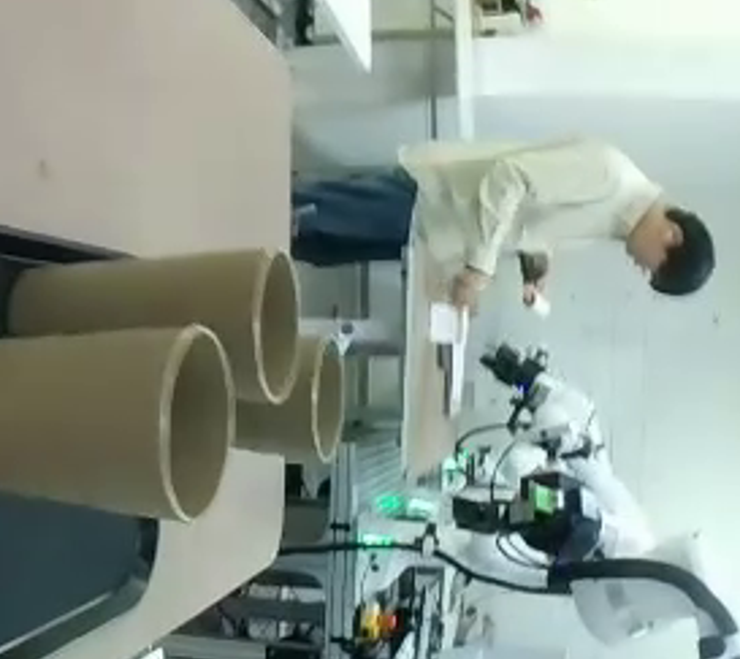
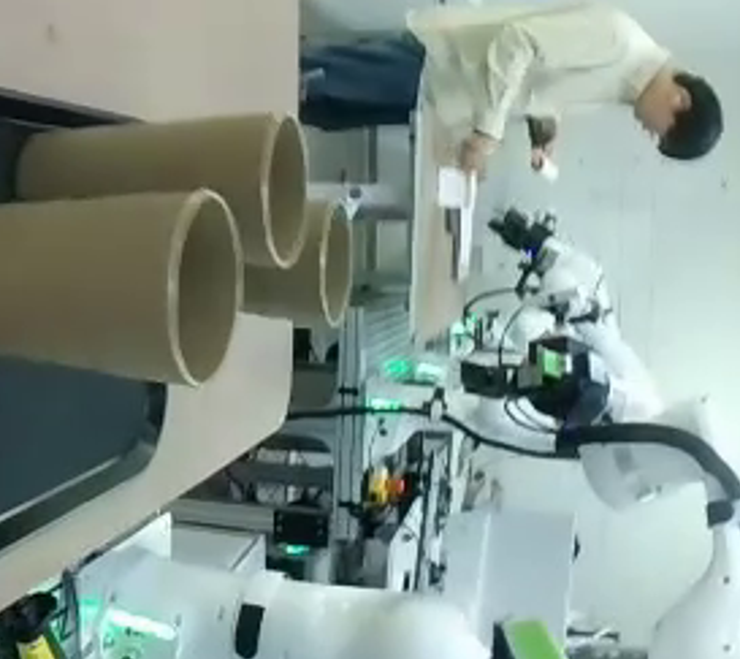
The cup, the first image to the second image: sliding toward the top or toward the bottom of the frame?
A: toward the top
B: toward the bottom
A
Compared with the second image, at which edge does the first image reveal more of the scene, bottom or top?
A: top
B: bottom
A
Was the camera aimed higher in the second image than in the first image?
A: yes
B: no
B
